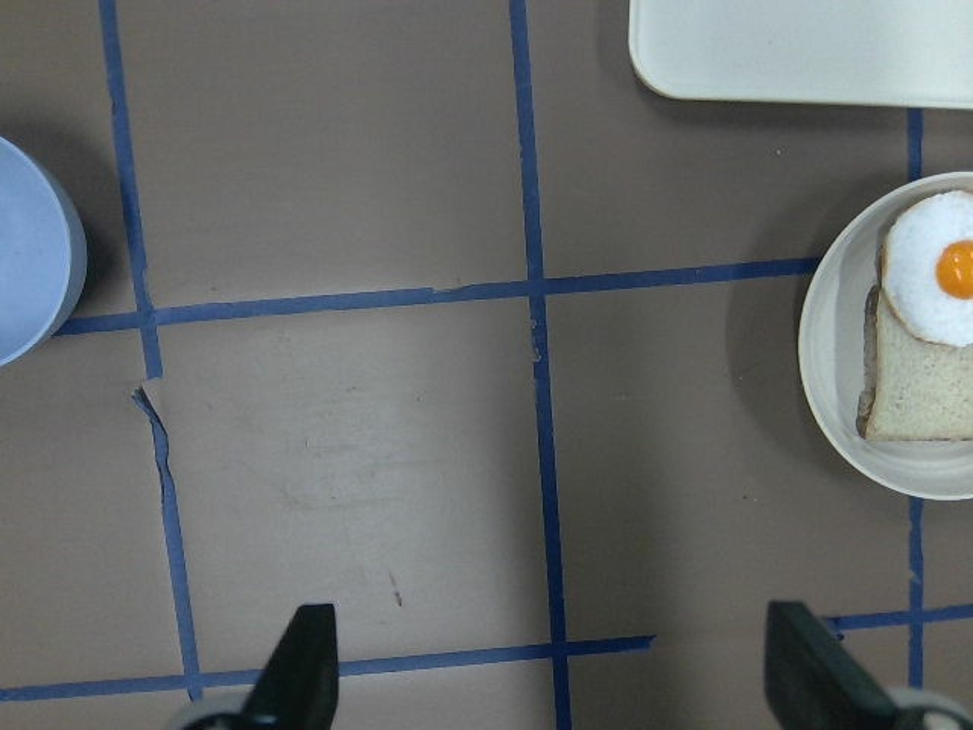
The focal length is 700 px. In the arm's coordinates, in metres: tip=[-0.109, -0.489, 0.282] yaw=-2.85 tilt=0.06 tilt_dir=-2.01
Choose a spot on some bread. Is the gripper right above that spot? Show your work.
Bread: pixel (917, 396)
Going straight down, the gripper lands at: (496, 427)
Offset right in the image ≈ 0.260 m
Offset up in the image ≈ 0.015 m
Image right, in the arm's axes = (cos(yaw), sin(yaw)) = (cos(-2.85), sin(-2.85)) = (-0.958, -0.287)
Image up, in the arm's axes = (-sin(yaw), cos(yaw)) = (0.287, -0.958)
Move = offset right × image right + offset up × image up = 0.260 × (-0.958, -0.287) + 0.015 × (0.287, -0.958) = (-0.245, -0.089) m
Target = tip + move = (-0.109, -0.489) + (-0.245, -0.089) = (-0.354, -0.578) m
Distance to move = √((-0.245)² + (-0.089)²) = 0.261 m
Lined up (within 0.02 m)? 0.261 ≥ 0.02, so no
